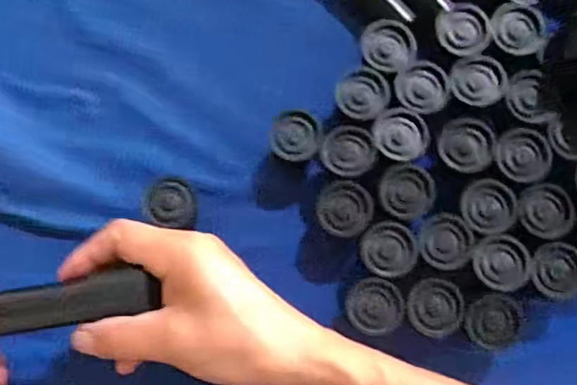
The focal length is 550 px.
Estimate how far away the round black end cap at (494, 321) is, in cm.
34.5
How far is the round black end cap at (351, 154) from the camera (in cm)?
35.7
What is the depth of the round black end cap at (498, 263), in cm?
34.5
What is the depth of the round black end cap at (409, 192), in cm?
34.9
